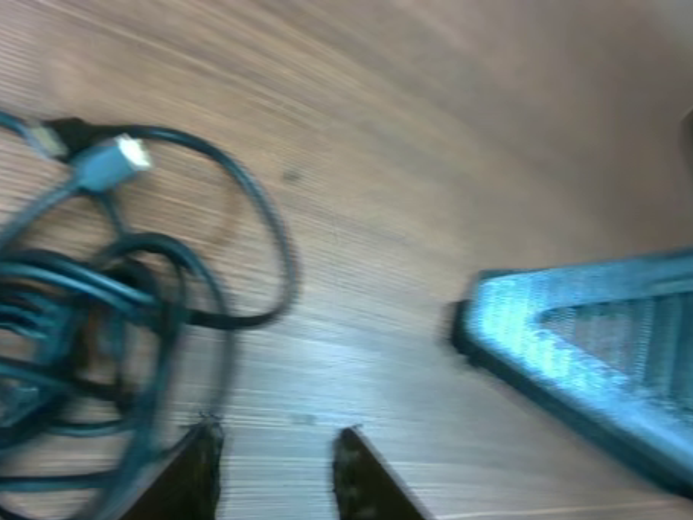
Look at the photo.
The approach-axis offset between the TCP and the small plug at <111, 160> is 12 centimetres.
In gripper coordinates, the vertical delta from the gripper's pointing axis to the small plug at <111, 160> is 3 centimetres up.
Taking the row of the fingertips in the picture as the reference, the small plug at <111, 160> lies above it.
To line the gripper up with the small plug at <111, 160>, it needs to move 7 centimetres to the left.
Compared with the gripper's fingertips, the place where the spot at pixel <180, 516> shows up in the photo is lower.
